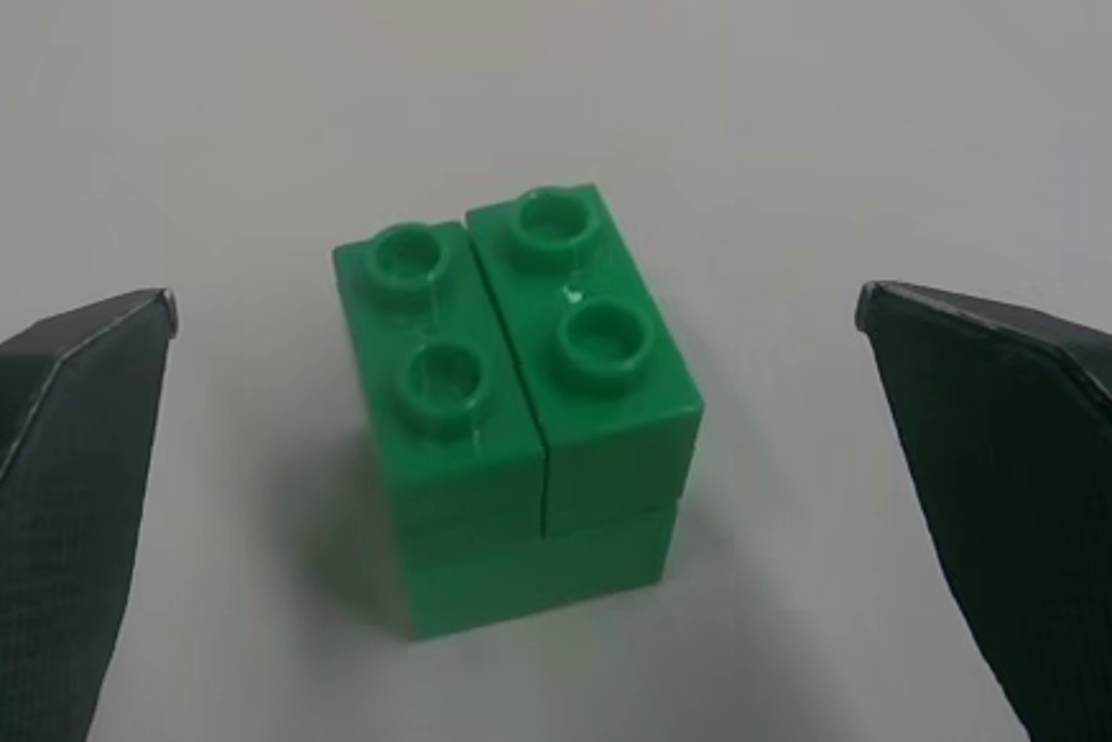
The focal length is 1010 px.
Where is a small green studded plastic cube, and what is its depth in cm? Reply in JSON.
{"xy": [608, 383], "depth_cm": 9.4}
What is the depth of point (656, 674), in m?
0.109
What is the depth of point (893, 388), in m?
0.094
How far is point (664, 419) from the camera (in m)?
0.094
